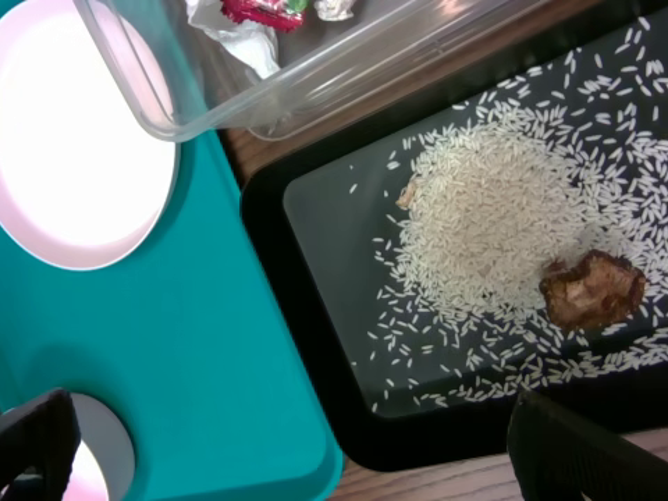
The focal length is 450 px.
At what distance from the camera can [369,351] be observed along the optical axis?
0.955 feet

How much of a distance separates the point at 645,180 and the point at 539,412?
19.8 centimetres

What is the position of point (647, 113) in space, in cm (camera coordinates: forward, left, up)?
(23.0, -15.0, 6.6)

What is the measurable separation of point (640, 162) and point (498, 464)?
0.616ft

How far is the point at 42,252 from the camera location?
12.66 inches

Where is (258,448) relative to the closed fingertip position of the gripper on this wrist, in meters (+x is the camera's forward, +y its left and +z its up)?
(0.234, 0.047, -0.112)

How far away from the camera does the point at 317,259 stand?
288 mm

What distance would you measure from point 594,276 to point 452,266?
6.8 cm

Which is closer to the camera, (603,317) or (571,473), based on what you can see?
(571,473)

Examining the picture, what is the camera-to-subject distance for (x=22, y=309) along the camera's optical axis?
365 mm

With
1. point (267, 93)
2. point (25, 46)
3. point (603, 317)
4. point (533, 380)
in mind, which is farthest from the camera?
point (25, 46)

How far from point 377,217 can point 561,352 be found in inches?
4.96

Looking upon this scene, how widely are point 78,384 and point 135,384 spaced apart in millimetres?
62

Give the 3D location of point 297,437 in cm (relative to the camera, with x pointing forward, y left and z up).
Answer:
(31.8, 2.7, -13.2)

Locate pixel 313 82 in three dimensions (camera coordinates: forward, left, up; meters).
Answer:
(0.251, 0.012, 0.093)

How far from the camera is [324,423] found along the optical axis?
310mm

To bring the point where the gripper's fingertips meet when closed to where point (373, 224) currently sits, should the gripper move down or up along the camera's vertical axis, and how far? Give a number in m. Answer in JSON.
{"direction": "up", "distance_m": 0.050}

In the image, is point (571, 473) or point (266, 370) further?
point (266, 370)

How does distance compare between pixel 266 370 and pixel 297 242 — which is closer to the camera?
pixel 297 242

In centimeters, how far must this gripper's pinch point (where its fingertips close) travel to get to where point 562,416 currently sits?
5.1

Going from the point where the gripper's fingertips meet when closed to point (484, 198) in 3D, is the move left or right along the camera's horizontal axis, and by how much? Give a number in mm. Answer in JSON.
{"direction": "right", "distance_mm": 89}

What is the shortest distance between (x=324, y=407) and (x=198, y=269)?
12.7 centimetres

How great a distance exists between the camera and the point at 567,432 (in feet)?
0.261

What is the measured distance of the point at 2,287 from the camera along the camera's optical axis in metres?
0.367

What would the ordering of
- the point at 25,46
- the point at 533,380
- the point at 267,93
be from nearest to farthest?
the point at 267,93 < the point at 533,380 < the point at 25,46

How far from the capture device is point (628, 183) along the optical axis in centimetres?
23.7

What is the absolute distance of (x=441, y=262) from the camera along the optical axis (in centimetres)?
26.5
